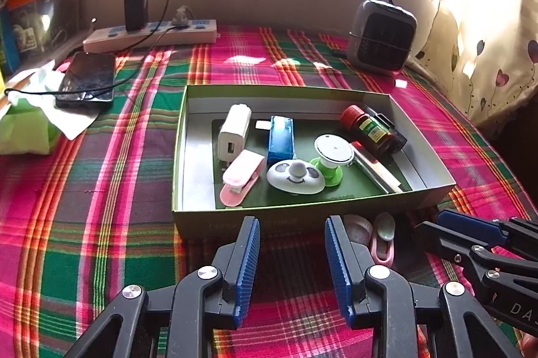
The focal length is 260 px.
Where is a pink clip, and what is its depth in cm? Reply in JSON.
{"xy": [245, 170], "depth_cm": 18.5}
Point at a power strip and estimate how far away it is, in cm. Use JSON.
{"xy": [202, 32], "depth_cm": 38.6}
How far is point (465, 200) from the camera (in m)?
0.25
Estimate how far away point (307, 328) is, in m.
0.14
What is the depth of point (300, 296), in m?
0.15
